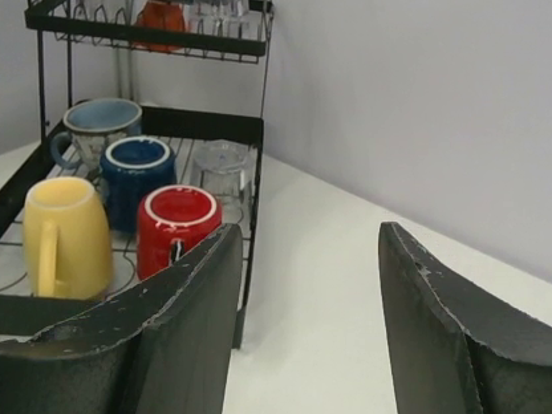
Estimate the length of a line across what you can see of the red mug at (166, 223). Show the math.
Physical size ≈ 8.4 cm
Edge pixels: (138, 245), (207, 193)
Size in the image = √((207 - 138)² + (245 - 193)²) = 86 px
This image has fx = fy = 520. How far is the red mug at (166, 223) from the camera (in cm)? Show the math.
Depth = focal length × physical size / size in the image = 520 × 8.4 / 86 = 50.8 cm
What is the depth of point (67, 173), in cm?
68.9
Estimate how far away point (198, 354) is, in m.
0.09
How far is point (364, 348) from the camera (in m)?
0.54
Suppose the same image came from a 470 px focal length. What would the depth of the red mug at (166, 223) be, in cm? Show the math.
Depth = focal length × physical size / size in the image = 470 × 8.4 / 86 = 45.9 cm
